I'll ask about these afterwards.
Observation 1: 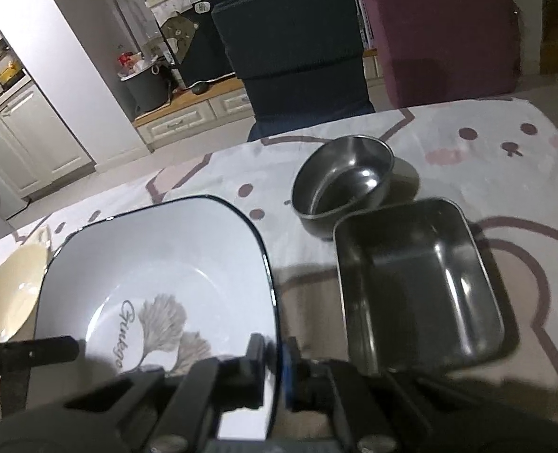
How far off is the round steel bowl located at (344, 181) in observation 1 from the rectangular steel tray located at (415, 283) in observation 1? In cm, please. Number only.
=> 14
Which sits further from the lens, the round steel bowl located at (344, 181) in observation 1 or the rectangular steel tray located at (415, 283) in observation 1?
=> round steel bowl
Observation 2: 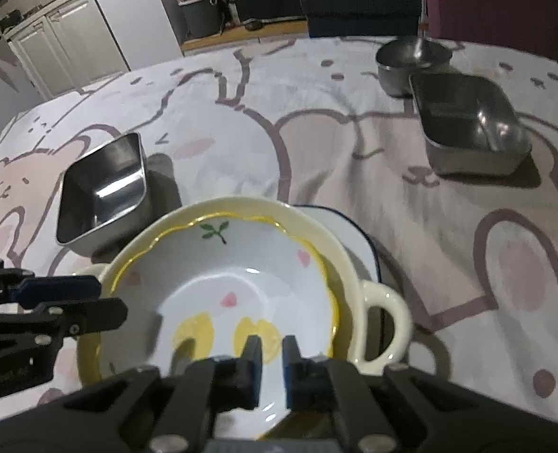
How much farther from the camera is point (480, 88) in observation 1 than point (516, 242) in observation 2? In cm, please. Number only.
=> 136
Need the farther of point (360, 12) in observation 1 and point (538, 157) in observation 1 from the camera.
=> point (360, 12) in observation 1
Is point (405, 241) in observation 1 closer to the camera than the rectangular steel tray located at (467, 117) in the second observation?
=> Yes.
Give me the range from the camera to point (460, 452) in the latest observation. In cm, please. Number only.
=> 5
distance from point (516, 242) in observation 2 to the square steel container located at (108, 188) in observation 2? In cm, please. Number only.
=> 43
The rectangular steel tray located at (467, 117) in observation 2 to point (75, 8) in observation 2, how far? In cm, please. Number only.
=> 255
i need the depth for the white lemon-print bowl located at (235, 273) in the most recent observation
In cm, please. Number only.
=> 24
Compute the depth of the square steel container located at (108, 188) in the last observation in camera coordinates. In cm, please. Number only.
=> 39
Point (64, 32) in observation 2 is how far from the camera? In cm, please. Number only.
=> 192
